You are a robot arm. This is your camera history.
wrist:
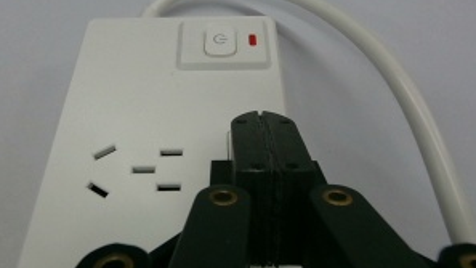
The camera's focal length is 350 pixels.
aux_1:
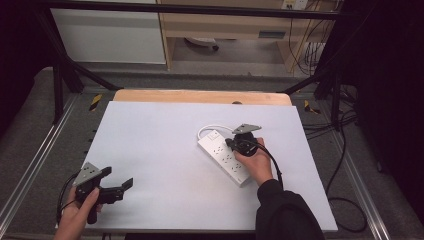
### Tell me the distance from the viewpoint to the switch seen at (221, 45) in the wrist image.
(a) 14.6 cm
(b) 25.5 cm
(a)

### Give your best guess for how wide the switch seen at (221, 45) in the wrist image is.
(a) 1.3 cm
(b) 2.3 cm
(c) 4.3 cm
(a)

